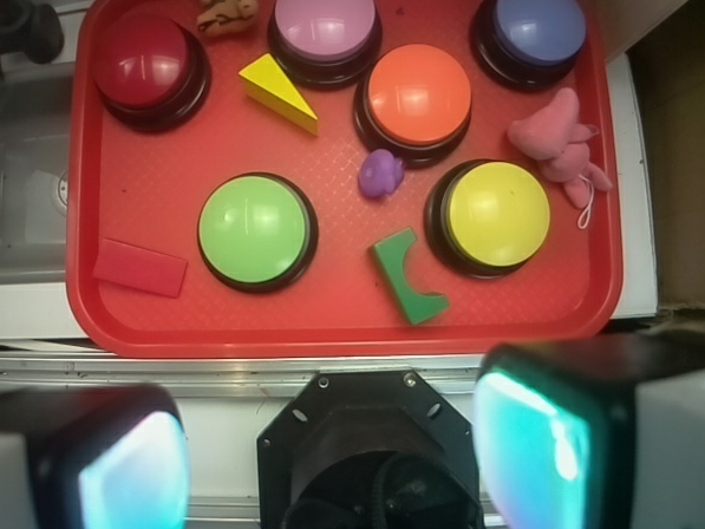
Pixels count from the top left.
Check whether the camera can see a green block. True or false?
Answer:
true
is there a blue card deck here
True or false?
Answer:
false
is there a red tray here
True or false?
Answer:
true
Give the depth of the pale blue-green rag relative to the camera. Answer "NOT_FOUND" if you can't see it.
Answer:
NOT_FOUND
What distance is the small purple toy from the camera at? Answer "NOT_FOUND" if you can't see it.
Answer:
about 262 mm
Tell me the distance between the camera and pixel [418, 282].
Answer:
about 290 mm
What's the length of the vector from pixel [275, 503] to the yellow button at [496, 214]? Answer "NOT_FOUND" if you can't see it.
Answer:
about 250 mm
